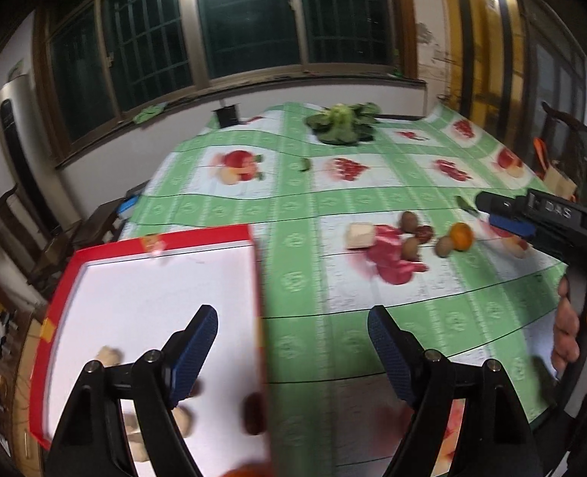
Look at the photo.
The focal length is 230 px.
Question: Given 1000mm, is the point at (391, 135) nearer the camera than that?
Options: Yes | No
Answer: Yes

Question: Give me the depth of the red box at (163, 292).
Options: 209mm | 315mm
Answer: 209mm

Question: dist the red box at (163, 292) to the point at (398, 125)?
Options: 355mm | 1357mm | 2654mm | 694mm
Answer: 694mm

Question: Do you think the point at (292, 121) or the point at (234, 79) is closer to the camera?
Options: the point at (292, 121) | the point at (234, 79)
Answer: the point at (292, 121)

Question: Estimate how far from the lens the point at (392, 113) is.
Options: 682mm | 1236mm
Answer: 1236mm

